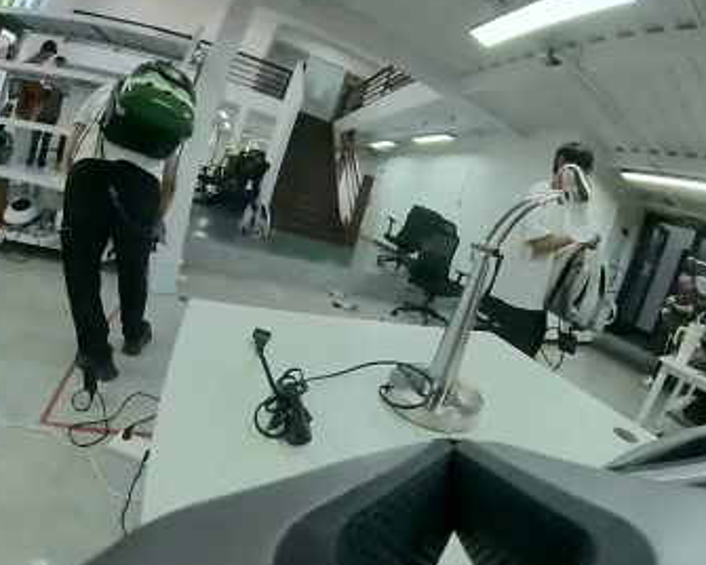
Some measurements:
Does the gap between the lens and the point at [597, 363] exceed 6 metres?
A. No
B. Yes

A. No

